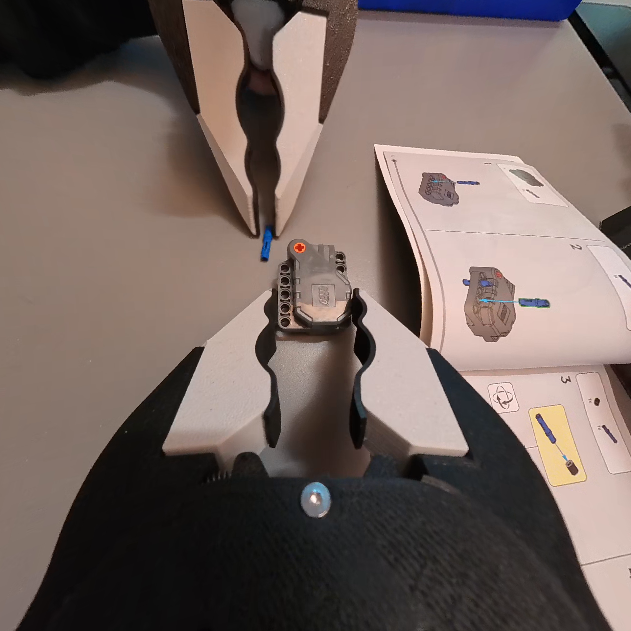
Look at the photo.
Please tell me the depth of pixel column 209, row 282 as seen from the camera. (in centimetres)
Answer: About 15.8 centimetres.
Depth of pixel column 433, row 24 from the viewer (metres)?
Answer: About 0.271 metres.
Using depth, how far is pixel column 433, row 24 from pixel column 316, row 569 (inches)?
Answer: About 16.8 inches.
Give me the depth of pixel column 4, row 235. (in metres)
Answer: About 0.153 metres.
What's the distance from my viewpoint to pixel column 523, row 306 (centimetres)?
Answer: About 13.2 centimetres.
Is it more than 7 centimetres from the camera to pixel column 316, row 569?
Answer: No.
